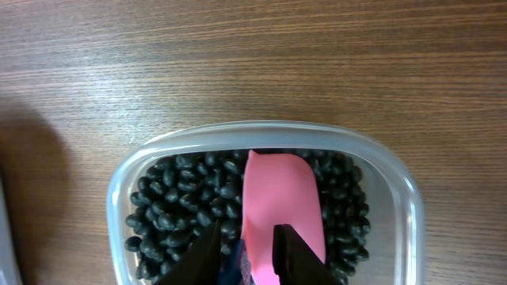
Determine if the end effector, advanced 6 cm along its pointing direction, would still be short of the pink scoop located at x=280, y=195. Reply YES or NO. NO
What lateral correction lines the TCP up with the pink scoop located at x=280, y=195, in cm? right by 1.4 cm
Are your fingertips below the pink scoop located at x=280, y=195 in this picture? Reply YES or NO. YES
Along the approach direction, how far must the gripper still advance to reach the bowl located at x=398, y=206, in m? 0.024 m
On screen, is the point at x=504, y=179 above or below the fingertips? above
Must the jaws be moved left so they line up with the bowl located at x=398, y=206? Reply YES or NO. NO
